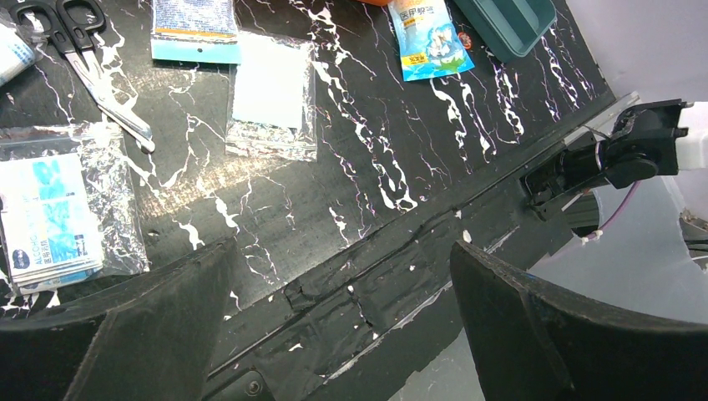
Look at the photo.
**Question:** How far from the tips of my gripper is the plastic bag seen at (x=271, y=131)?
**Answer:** ~9.2 in.

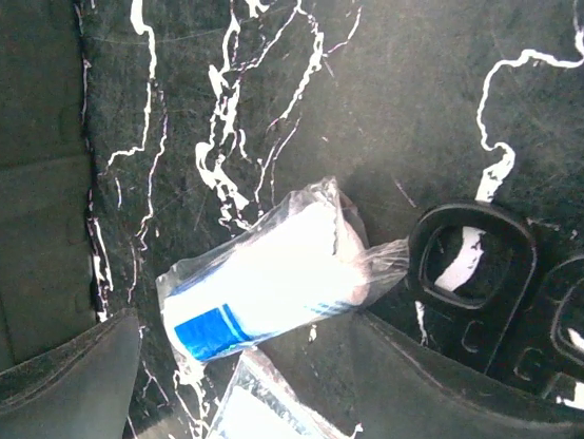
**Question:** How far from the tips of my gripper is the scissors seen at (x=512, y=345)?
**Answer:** ~3.0 in.

